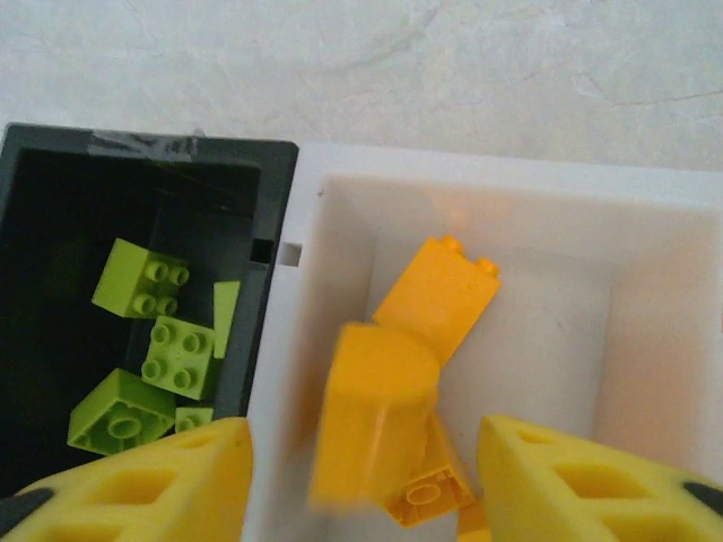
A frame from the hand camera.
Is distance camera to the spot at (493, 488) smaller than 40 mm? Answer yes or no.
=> No
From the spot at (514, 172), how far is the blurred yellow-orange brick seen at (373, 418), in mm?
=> I'd say 75 mm.
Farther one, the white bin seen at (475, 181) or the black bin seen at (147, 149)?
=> The black bin is the more distant one.
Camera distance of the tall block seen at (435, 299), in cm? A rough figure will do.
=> The tall block seen at (435, 299) sits about 16 cm away.
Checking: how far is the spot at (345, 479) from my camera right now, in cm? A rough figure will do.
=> Close to 11 cm.
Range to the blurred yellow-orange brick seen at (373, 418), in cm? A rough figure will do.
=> 12 cm or so.
